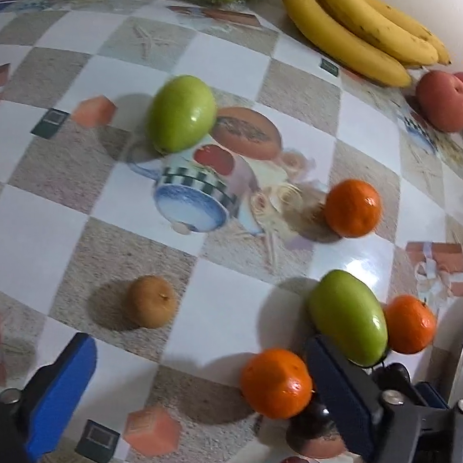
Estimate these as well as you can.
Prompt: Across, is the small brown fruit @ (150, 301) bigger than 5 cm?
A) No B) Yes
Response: A) No

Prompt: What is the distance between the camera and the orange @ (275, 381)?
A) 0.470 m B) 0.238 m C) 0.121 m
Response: C) 0.121 m

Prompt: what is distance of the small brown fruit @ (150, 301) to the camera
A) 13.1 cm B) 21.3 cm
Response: A) 13.1 cm

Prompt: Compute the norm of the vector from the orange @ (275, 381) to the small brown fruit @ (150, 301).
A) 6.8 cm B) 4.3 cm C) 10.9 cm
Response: A) 6.8 cm

